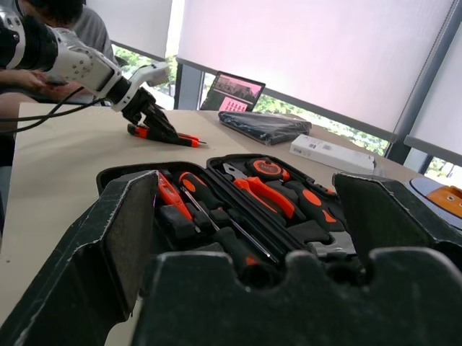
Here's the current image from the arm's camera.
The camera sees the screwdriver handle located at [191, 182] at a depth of 36.2 cm.
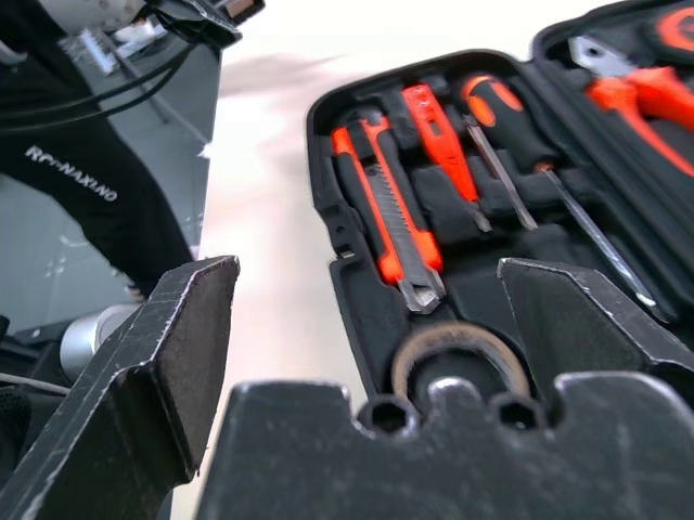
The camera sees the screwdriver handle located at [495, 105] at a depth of 24.9 cm.
